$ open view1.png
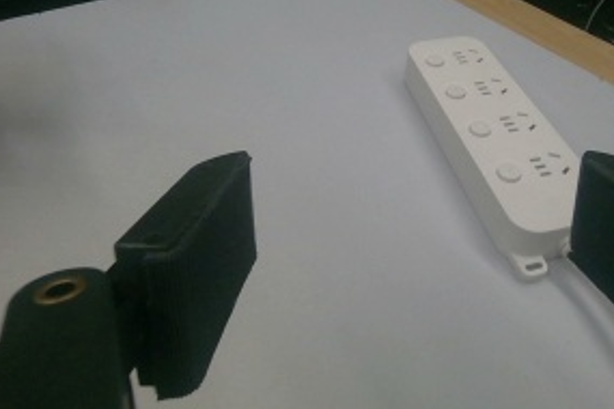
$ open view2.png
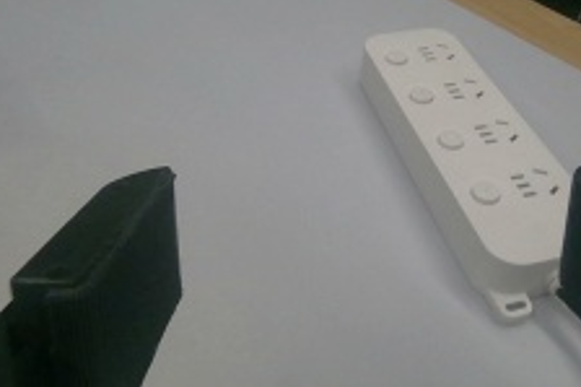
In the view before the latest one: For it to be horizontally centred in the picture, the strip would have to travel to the left.
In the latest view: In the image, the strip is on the right.
